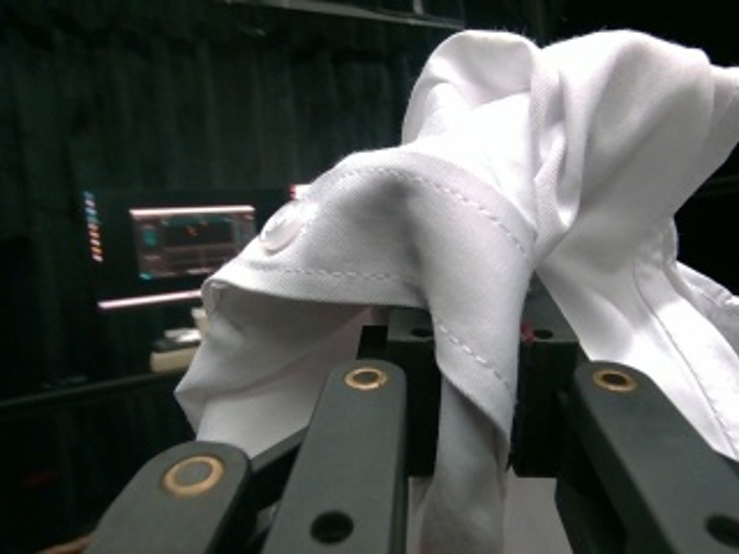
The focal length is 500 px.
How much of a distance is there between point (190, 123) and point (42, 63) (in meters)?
0.456

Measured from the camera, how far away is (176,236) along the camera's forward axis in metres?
1.504

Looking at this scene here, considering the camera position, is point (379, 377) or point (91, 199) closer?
point (379, 377)

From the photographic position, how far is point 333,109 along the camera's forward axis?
2.125 metres

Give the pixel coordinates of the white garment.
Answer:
[569, 174]

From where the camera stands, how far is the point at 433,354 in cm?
8.1

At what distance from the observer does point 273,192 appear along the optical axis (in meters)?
1.642

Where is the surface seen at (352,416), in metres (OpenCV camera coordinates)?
(-0.002, 0.018, 0.066)

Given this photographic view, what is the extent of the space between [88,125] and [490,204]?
1957 millimetres

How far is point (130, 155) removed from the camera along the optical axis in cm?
177.4

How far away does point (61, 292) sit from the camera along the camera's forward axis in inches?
66.64

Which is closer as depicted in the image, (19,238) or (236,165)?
(19,238)

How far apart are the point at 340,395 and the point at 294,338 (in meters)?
0.047

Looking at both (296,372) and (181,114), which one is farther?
(181,114)

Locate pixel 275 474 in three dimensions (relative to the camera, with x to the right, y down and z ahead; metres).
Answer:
(-0.012, 0.026, 0.068)

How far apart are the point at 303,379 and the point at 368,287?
0.129ft

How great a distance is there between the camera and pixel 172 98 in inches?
72.33

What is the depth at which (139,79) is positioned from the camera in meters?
1.795
